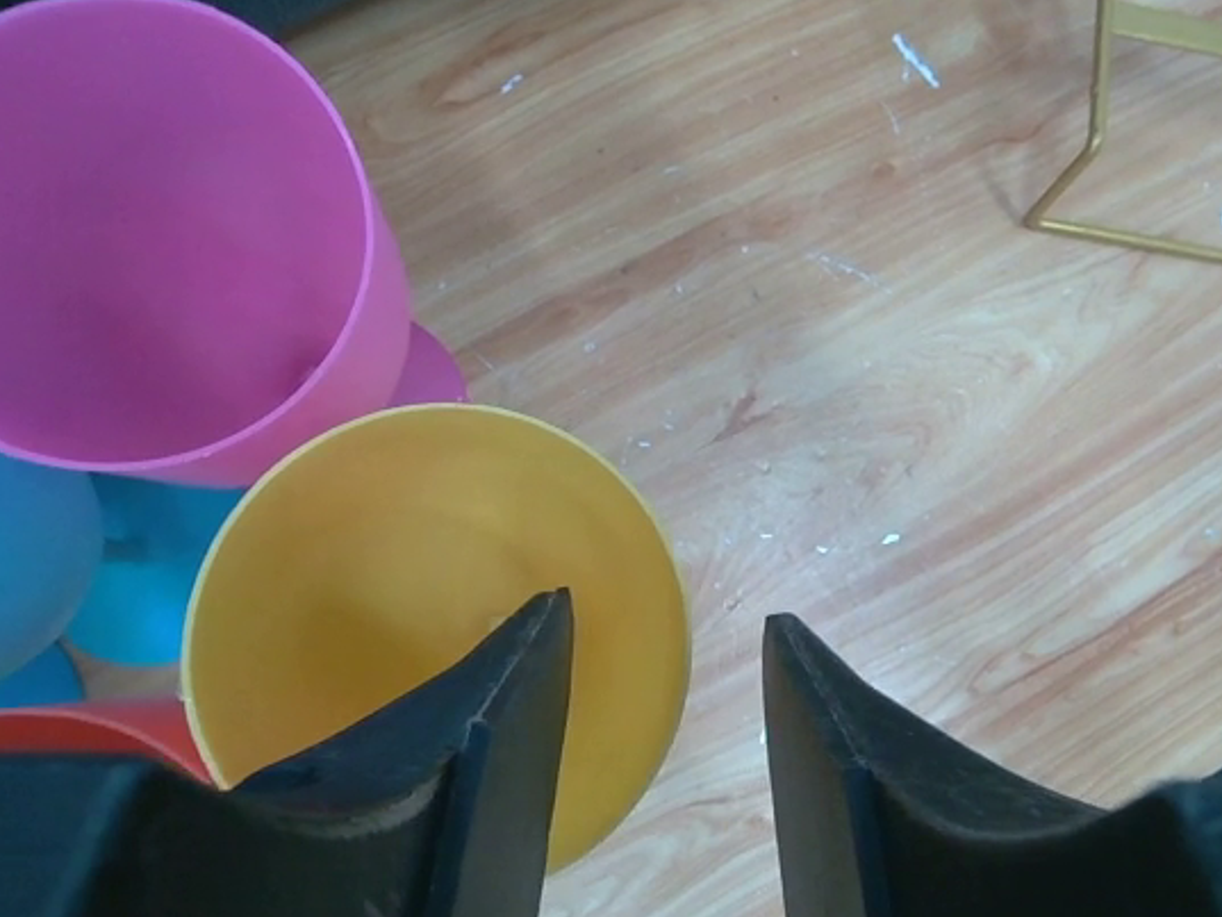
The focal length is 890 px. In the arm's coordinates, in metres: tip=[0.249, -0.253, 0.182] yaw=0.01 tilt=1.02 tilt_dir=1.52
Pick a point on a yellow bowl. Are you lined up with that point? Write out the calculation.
Yellow bowl: at (415, 524)
Where the gripper would land, going straight down: (662, 626)
Offset right in the image ≈ -0.048 m
Offset up in the image ≈ 0.019 m
Image right, in the arm's axes = (cos(yaw), sin(yaw)) = (cos(0.01), sin(0.01)) = (1.000, 0.010)
Image up, in the arm's axes = (-sin(yaw), cos(yaw)) = (-0.010, 1.000)
Move = offset right × image right + offset up × image up = -0.048 × (1.000, 0.010) + 0.019 × (-0.010, 1.000) = (-0.048, 0.019) m
Goal = tip + move = (0.249, -0.253) + (-0.048, 0.019) = (0.201, -0.234) m
Length of the move = √((-0.048)² + 0.019²) = 0.052 m
Lined up (within 0.02 m)? 0.052 ≥ 0.02, so no
